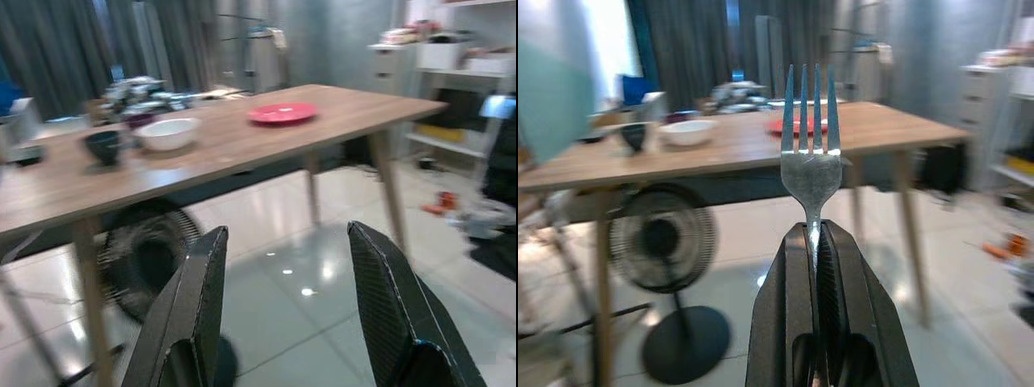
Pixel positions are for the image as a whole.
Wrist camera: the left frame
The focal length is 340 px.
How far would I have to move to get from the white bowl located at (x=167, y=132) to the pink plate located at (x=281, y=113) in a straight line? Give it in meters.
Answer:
0.331 m
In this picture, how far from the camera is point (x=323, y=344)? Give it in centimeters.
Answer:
99.8 cm
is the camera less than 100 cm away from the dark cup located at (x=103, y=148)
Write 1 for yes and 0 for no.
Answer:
1
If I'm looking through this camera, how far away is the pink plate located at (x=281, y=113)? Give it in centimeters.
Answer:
97.2 cm
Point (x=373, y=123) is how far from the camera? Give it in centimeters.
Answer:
81.8 cm
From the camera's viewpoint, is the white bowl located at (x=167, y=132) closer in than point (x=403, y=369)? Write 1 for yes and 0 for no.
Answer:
0
